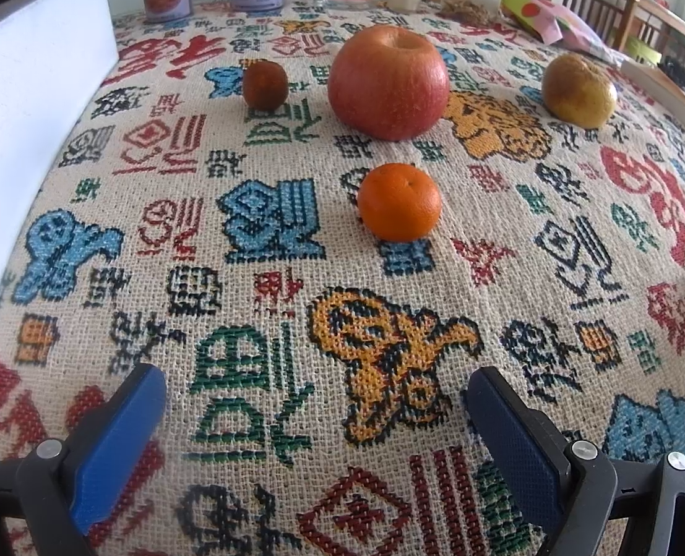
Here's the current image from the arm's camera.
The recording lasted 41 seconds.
(1) In three-dimensional space, how far apart are the small dark brown fruit located at (265, 84) and the red apple located at (388, 82), in centimeters?
Solution: 7.5 centimeters.
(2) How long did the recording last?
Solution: 41 seconds
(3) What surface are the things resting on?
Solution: A patterned woven cloth
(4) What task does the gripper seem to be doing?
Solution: It seems to be reaching out to pick up a piece of fruit.
(5) Quick one: the small dark brown fruit located at (265, 84) or the red apple located at (388, 82), which is farther out from the camera?
Solution: The small dark brown fruit.
(6) depth from camera for the surface at (41, 301)
(in centimeters)
Solution: 12.4 centimeters.
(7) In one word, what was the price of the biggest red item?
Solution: Unknown
